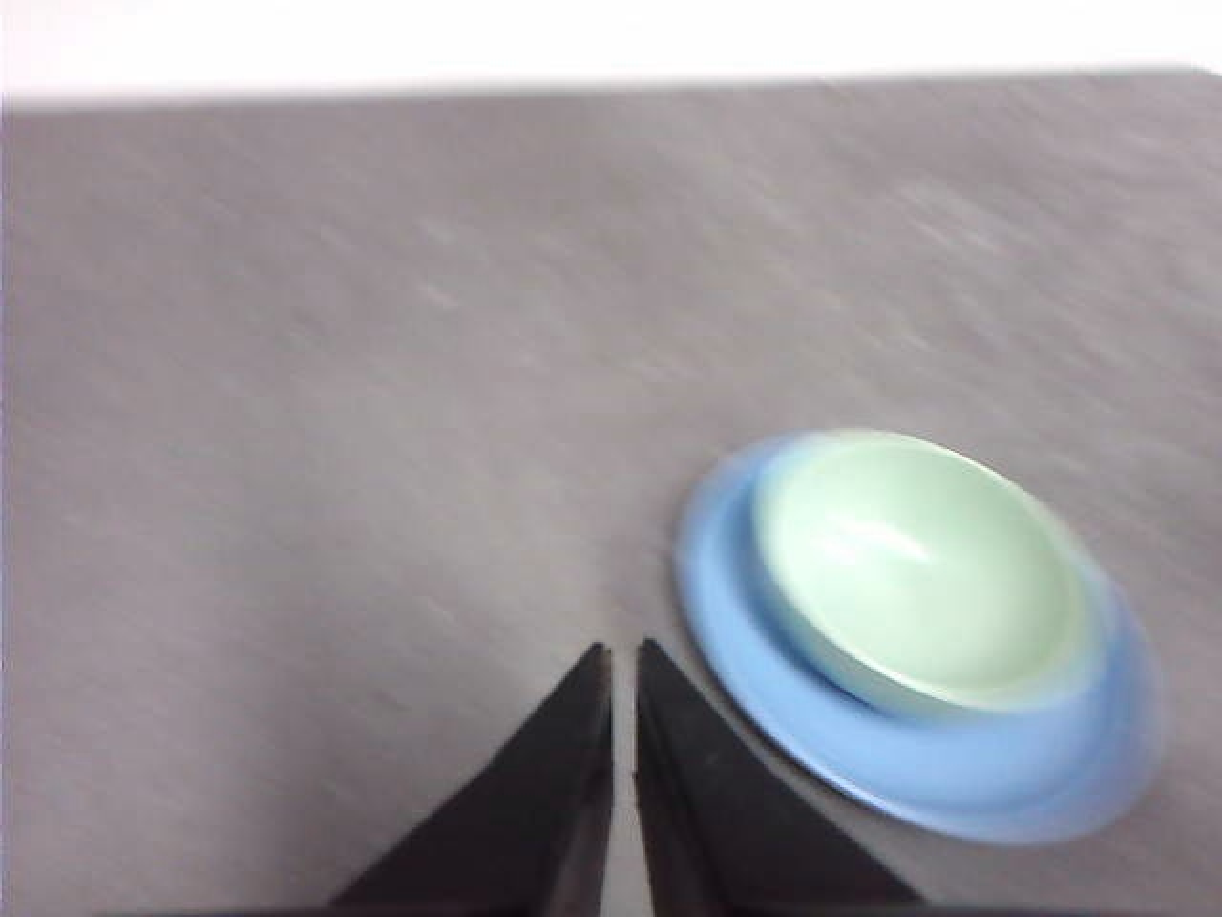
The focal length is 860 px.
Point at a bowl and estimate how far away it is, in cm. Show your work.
Pixel: (919, 577)
Edges: (762, 581), (1078, 562)
Size in the image = sqrt((1078 - 762)**2 + (581 - 562)**2) = 317 px
True size ~ 14.3 cm
Distance = focal length * true size / size in the image = 860 * 14.3 / 317 = 38.8 cm
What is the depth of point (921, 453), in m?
0.425
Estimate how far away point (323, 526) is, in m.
0.408
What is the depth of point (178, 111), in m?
0.646
